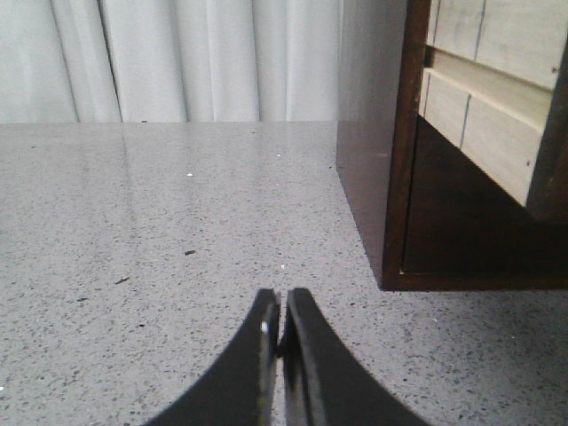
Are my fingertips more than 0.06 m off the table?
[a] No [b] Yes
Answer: b
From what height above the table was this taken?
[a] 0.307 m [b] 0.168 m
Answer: b
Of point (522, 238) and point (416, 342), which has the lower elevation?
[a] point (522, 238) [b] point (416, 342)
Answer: b
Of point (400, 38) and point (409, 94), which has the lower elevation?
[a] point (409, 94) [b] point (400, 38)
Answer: a
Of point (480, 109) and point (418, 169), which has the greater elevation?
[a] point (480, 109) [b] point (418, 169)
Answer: a
